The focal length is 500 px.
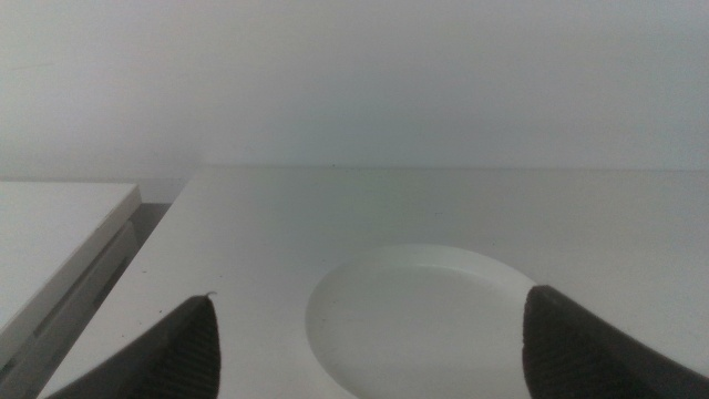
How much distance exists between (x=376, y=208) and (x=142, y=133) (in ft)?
1.041

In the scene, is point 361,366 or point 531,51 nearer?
point 361,366

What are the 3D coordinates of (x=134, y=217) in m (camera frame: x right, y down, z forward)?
(-0.267, 0.019, 0.596)

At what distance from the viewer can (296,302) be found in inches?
15.69

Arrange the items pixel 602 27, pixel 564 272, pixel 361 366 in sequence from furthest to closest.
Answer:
pixel 602 27
pixel 564 272
pixel 361 366

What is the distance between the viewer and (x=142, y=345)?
91 millimetres

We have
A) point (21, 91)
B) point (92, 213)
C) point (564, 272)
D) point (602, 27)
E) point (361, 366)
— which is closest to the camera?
point (361, 366)

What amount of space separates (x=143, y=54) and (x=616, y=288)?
55.0cm

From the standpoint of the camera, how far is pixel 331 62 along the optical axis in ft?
1.930

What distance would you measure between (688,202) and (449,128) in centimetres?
27.8

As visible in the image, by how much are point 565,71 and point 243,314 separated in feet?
1.499

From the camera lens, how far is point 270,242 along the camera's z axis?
483 mm

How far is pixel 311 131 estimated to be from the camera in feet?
2.062

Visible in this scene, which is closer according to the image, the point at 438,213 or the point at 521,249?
the point at 521,249

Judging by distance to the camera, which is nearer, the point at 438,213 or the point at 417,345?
the point at 417,345

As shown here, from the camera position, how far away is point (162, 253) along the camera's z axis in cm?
46.4

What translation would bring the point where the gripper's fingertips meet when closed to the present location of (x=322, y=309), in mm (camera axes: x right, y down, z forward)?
(-32, 55, 268)

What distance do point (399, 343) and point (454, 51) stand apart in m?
0.362

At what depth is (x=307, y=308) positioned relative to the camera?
1.201 ft

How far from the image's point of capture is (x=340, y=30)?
0.571 meters

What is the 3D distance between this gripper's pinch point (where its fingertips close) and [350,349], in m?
0.246

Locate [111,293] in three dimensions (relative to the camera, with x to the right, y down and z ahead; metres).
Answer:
(-0.201, 0.074, 0.408)

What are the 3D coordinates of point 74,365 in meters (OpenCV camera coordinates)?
(-0.192, 0.110, 0.338)

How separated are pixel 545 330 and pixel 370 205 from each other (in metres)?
0.451

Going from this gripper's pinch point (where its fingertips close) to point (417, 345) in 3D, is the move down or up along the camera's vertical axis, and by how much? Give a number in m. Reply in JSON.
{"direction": "down", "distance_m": 0.073}

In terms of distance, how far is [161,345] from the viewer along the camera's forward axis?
9.1cm

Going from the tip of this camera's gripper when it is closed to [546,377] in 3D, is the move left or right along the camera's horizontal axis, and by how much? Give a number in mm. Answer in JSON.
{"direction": "right", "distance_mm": 36}
